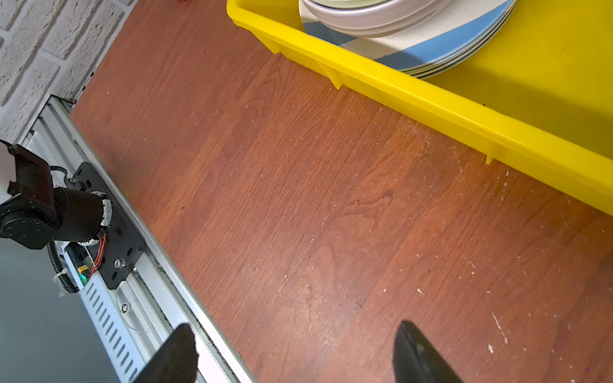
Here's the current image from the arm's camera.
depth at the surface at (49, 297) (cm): 49.4
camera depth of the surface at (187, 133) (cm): 43.9
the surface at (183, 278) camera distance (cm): 40.2
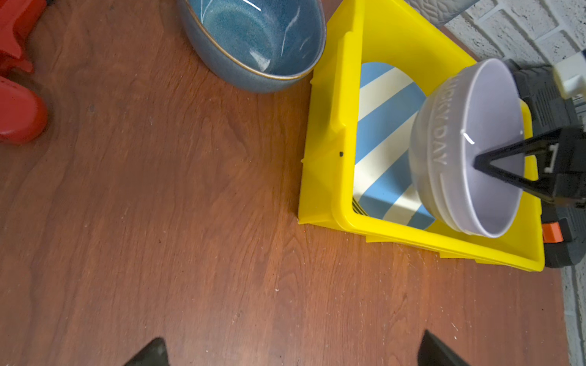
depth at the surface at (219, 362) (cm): 22.3
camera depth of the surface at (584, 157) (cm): 23.4
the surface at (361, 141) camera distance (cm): 29.1
